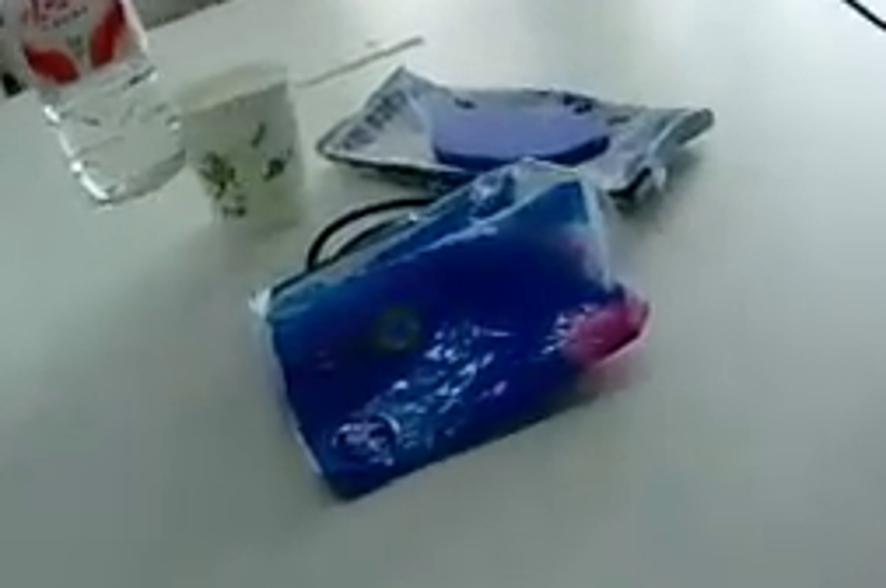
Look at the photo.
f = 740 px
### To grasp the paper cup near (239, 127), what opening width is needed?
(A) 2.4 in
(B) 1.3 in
(A) 2.4 in

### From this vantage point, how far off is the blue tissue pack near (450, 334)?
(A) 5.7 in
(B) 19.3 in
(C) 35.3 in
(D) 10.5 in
(D) 10.5 in

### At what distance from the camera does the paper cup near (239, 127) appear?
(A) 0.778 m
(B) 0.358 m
(B) 0.358 m

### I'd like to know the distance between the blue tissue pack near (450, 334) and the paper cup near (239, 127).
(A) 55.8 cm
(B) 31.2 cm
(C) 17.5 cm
(C) 17.5 cm

